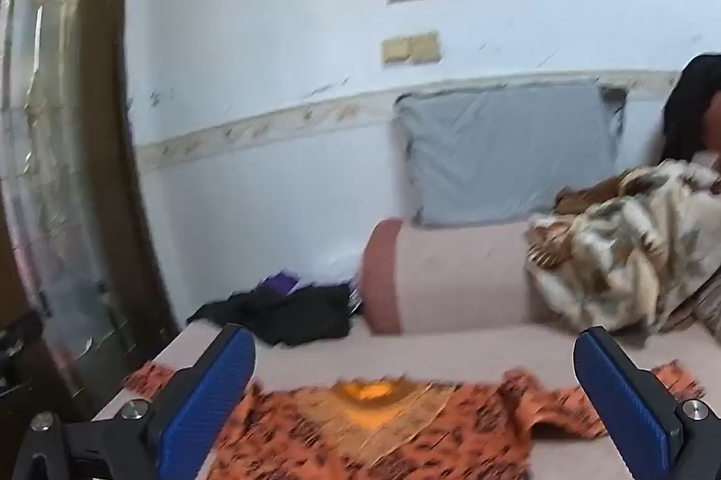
depth to the black garment seen at x=311, y=313	819 mm
the grey pillow width (real)	332 mm
nearest to cam (the cream floral cloth|the grey pillow)	the cream floral cloth
